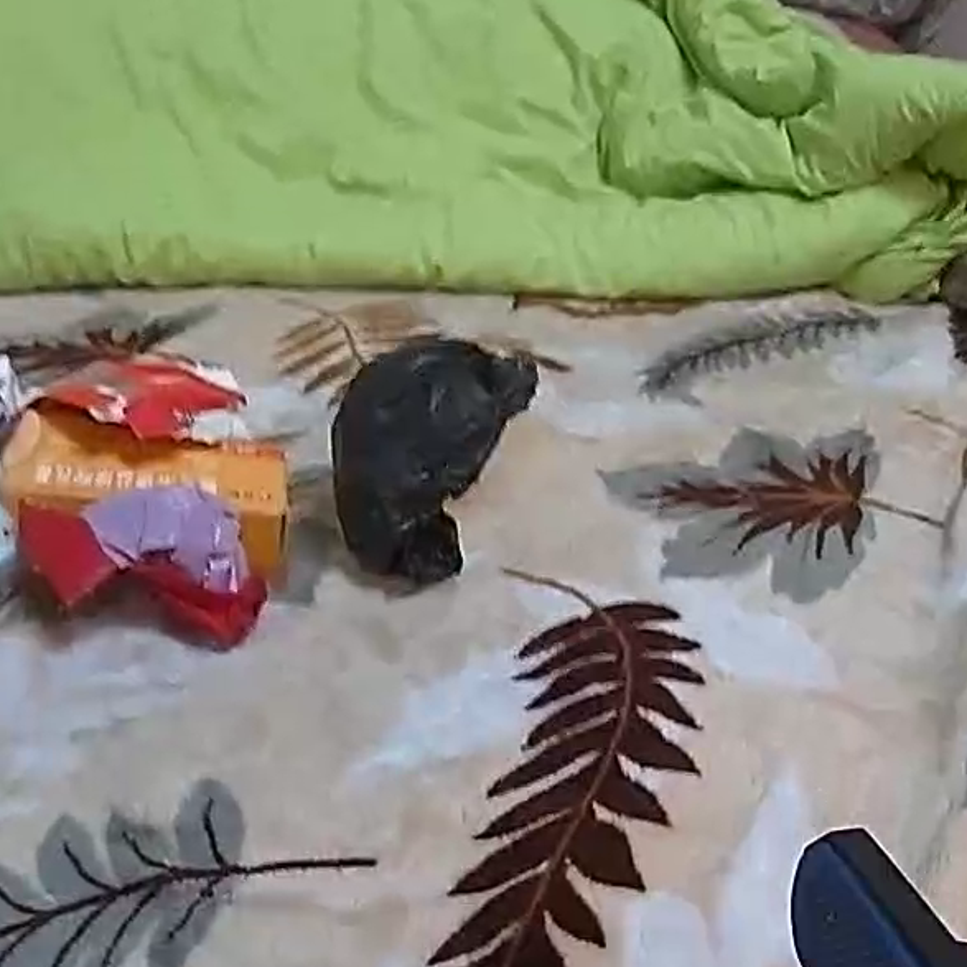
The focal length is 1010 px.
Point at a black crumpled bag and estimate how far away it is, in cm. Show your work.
Position in the image: (422, 460)
Opposite edges: (361, 571), (462, 338)
Apparent size = sqrt((462 - 361)^2 + (571 - 338)^2) = 254 px
Actual size: about 8.6 cm
Depth = focal length * actual size / apparent size = 1010 * 8.6 / 254 = 34.2 cm
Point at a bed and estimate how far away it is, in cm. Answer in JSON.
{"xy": [727, 888], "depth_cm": 22.8}
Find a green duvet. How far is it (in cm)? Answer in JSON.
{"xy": [233, 65], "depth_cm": 65.3}
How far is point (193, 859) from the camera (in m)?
0.237
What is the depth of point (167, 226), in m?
0.602
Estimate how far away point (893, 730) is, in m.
0.274
